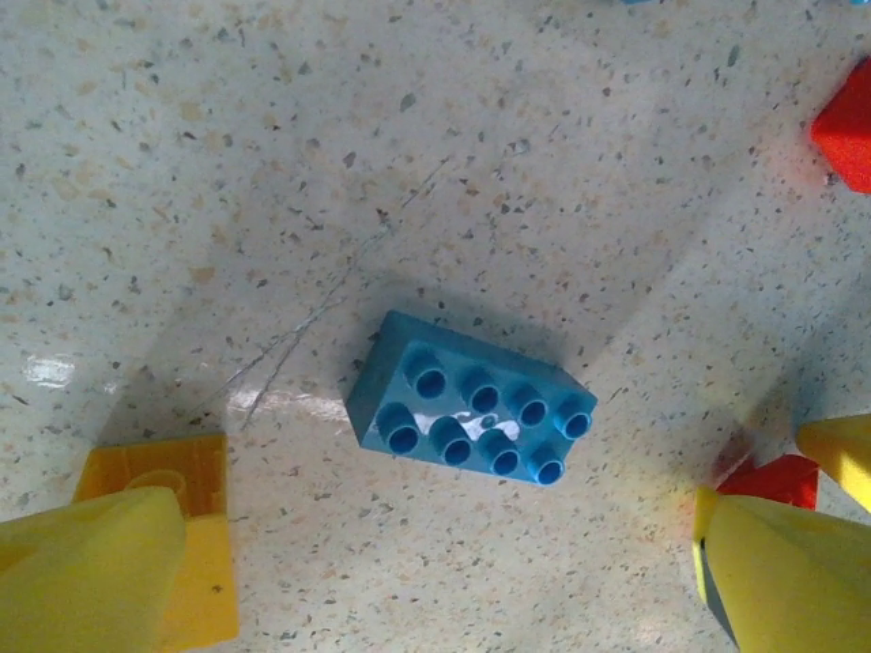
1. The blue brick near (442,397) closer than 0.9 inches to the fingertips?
no
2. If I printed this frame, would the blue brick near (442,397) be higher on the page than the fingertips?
yes
